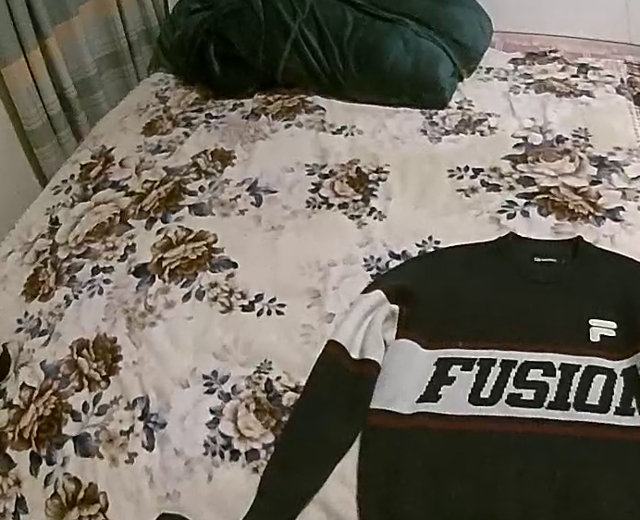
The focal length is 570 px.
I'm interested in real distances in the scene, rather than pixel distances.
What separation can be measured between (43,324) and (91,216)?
30.4 centimetres

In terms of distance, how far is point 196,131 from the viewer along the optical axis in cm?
146.5

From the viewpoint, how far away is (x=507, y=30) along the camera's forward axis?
1816mm

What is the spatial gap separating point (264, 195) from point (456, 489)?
0.752 meters

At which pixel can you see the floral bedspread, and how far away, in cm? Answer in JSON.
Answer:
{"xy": [204, 241], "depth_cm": 116.0}

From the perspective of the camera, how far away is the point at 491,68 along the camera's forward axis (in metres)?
1.580

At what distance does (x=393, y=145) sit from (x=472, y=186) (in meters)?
0.230

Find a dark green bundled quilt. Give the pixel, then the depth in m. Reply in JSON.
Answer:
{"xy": [326, 19], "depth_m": 1.441}

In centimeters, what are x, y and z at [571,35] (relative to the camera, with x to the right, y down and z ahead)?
(82.4, -81.8, 177.0)

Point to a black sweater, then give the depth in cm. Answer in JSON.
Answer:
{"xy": [521, 471], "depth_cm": 70.2}

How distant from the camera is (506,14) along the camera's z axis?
177.6 centimetres

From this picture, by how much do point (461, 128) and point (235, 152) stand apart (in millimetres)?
544

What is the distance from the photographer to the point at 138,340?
1012 millimetres

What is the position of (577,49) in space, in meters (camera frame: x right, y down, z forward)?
(0.803, -0.728, 1.678)

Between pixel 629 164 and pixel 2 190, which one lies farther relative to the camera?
pixel 2 190

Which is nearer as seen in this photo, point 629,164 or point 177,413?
point 177,413

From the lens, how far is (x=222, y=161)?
4.410 feet

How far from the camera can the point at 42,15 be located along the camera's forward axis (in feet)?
4.694

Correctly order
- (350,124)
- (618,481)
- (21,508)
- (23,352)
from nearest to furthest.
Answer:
(618,481)
(21,508)
(23,352)
(350,124)

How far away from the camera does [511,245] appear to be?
101.6 centimetres
